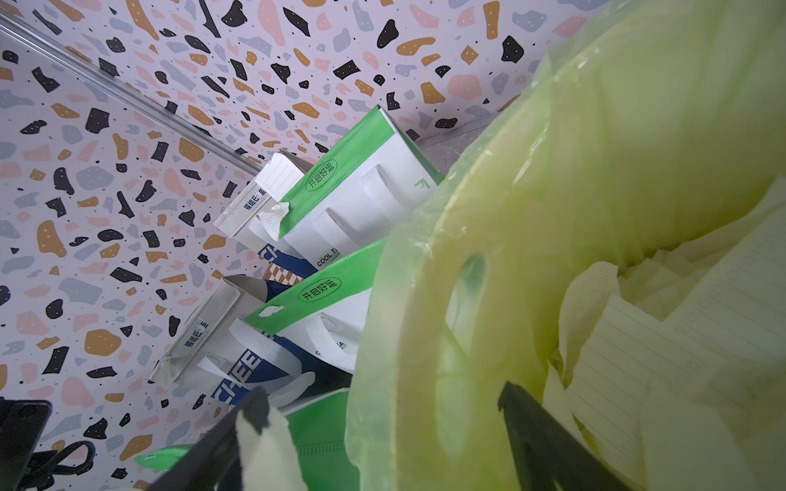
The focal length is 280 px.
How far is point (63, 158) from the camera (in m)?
0.61
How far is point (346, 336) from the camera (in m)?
0.25
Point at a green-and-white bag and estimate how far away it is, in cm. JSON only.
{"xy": [361, 191], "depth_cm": 31.7}
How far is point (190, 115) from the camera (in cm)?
73.2
